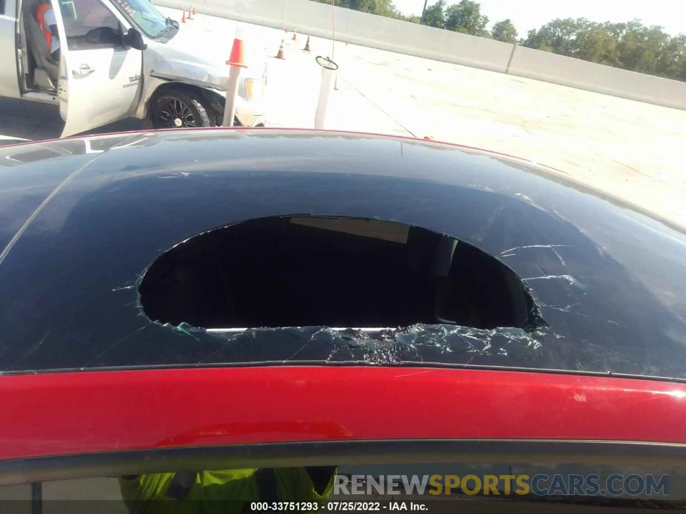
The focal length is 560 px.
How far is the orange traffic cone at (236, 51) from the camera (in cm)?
542.2
